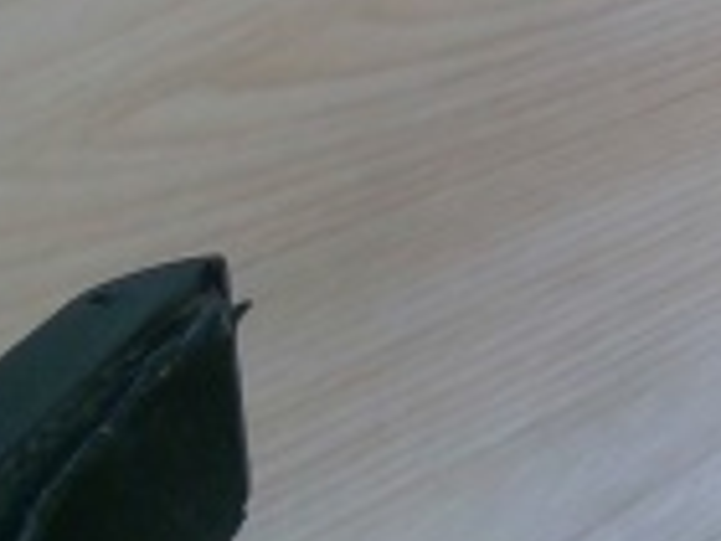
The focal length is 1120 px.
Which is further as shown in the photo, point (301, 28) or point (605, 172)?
point (301, 28)

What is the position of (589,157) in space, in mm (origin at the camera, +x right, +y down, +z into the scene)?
(38, -19, 184)

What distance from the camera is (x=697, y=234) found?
17.3cm

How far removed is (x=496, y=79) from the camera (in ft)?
0.641

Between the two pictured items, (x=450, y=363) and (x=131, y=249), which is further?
(x=131, y=249)

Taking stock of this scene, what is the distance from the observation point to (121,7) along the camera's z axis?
0.220 meters

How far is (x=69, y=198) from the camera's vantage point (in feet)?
0.659

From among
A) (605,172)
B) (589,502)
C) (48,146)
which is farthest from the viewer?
(48,146)

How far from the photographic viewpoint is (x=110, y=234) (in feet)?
0.642

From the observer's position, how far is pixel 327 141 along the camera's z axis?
0.196 meters

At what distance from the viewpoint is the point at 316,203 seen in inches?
7.49

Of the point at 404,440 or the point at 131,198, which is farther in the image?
the point at 131,198

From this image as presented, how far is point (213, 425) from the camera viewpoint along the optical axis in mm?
93

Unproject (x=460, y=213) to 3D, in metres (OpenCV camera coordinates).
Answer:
(0.017, -0.009, 0.184)

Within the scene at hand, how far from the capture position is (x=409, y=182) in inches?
7.44

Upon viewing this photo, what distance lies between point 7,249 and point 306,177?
4.9cm

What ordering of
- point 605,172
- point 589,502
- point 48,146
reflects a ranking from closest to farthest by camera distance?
point 589,502 < point 605,172 < point 48,146

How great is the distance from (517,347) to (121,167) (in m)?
0.077

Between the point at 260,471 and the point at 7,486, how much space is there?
0.333ft

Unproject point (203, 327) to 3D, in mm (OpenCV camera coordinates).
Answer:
(-11, 4, 90)

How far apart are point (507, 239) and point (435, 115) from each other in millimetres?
28

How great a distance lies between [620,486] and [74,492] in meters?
0.100

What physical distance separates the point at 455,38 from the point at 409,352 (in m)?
0.062
